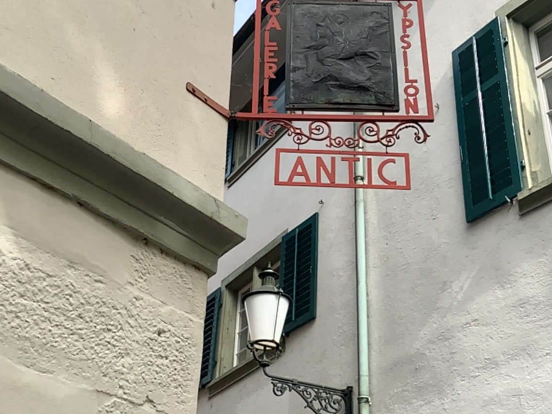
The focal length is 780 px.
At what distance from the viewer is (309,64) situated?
277 cm

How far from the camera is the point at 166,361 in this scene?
2.13 m

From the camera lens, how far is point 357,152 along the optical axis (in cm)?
259

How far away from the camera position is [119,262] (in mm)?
2093

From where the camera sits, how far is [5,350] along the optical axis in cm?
175

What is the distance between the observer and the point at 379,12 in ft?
9.54

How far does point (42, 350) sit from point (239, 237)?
76cm

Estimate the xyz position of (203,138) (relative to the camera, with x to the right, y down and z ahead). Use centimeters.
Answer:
(-23, -22, 254)

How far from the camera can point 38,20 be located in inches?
84.1

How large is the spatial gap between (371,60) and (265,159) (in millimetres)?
549

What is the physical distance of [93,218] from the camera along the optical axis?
6.77 ft

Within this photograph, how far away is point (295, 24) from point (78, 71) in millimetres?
973

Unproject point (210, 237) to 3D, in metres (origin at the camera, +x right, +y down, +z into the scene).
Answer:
(-0.19, 0.09, 2.36)

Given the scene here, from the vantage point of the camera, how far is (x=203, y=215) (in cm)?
233

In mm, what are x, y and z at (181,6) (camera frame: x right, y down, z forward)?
(-320, -683, 2685)
